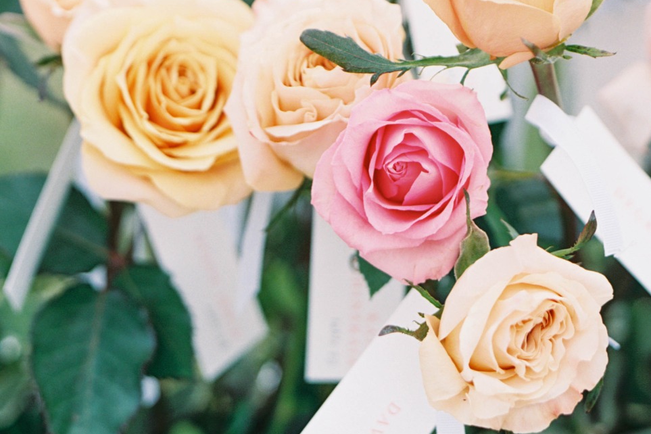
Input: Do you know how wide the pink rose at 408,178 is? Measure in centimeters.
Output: 5.5 cm
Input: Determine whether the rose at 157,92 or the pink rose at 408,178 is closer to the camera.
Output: the pink rose
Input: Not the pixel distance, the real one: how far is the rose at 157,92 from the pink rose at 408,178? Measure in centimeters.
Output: 10.5 cm
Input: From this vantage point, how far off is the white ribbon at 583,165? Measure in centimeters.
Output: 37.9 cm
